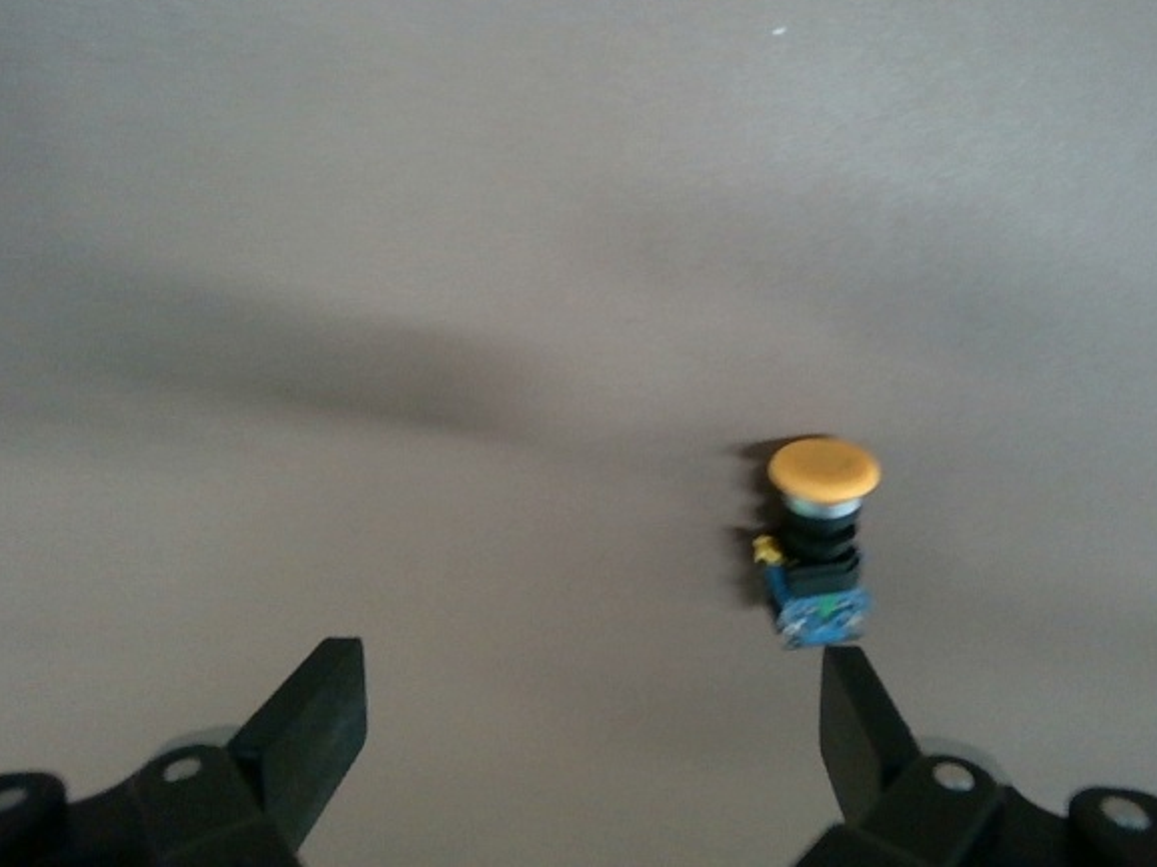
In the real world, the longest dimension of the round cap is about 1.6 inches.
From the lens, the round cap is about 11.1 inches away.
